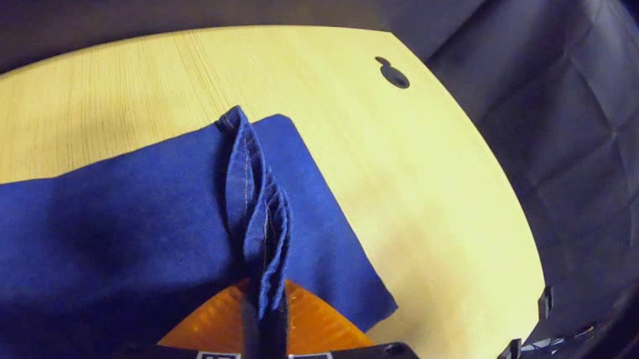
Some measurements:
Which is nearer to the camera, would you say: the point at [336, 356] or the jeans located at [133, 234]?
the point at [336, 356]
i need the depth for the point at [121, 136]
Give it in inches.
~7.2 inches
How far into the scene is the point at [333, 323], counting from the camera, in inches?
~4.2 inches
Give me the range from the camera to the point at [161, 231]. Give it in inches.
~6.3 inches
